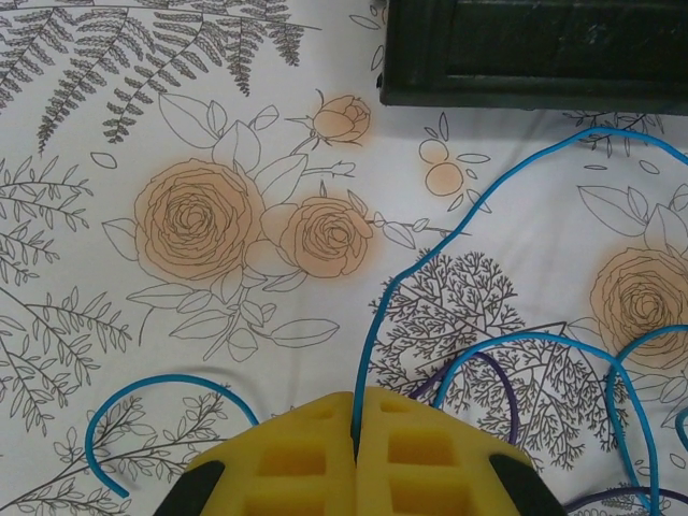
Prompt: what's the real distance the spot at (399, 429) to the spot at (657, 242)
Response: about 11.9 centimeters

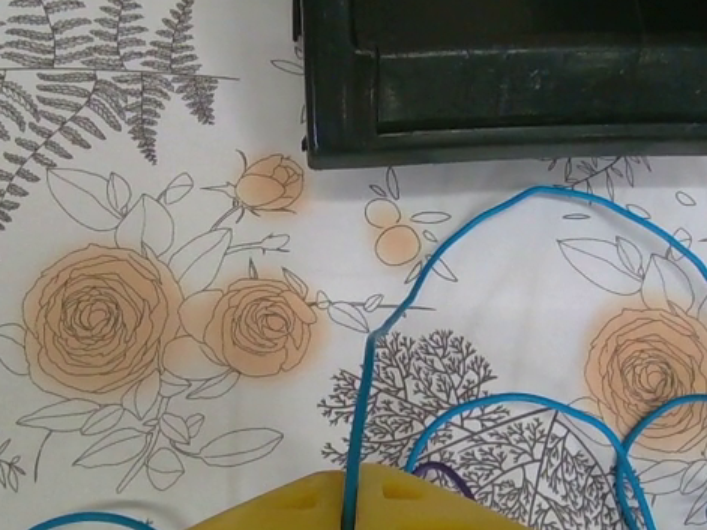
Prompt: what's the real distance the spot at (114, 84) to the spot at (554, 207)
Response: about 13.1 centimeters

